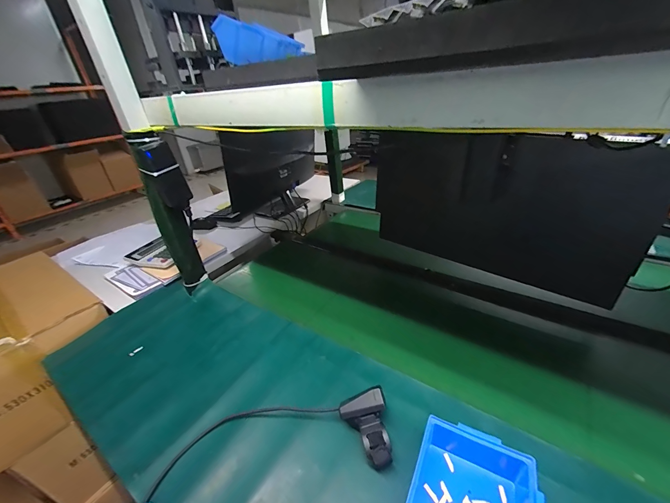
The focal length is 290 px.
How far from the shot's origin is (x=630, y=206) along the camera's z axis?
0.485 m

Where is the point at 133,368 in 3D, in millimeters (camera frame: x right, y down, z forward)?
(-404, 235, 584)

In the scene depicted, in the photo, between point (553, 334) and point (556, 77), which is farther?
point (553, 334)

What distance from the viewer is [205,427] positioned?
469mm

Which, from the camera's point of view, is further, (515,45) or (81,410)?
(81,410)

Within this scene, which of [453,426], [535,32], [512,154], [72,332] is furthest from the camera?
[72,332]

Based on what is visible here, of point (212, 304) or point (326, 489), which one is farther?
point (212, 304)

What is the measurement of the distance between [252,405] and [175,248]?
1.452 feet

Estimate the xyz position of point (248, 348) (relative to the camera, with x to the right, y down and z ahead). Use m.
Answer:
(-0.179, 0.200, 0.601)

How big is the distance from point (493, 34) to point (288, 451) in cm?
52.2

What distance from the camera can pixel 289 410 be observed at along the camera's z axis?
1.561ft

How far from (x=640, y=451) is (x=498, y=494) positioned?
225 millimetres

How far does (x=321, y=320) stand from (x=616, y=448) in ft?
1.659

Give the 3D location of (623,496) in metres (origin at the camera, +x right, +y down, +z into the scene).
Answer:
(0.353, 0.299, 0.356)

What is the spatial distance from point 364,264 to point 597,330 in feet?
1.844

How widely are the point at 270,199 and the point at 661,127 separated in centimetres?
113.8

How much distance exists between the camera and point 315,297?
73.6 centimetres

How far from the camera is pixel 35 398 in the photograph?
633mm

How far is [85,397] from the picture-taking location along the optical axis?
0.533m

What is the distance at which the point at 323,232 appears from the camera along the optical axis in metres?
0.952

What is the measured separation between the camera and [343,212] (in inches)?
49.02

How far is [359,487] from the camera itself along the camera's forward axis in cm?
38.3

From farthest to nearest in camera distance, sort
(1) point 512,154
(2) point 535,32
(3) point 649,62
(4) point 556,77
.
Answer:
(1) point 512,154 > (4) point 556,77 > (3) point 649,62 > (2) point 535,32
